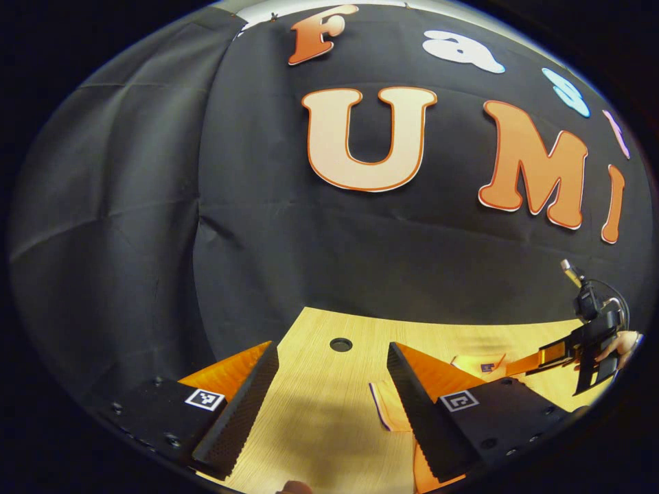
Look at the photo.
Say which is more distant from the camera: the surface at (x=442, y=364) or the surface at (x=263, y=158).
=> surface at (x=263, y=158)
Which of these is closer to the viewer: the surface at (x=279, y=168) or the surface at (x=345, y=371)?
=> surface at (x=345, y=371)
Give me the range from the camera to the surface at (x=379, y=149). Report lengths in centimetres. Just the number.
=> 44.3
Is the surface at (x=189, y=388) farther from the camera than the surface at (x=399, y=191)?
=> No.
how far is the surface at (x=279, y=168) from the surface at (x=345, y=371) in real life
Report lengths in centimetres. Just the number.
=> 54.8
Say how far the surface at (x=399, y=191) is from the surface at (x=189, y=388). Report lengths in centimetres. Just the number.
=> 50.2
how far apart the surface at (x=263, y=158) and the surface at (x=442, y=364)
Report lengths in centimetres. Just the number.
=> 55.6
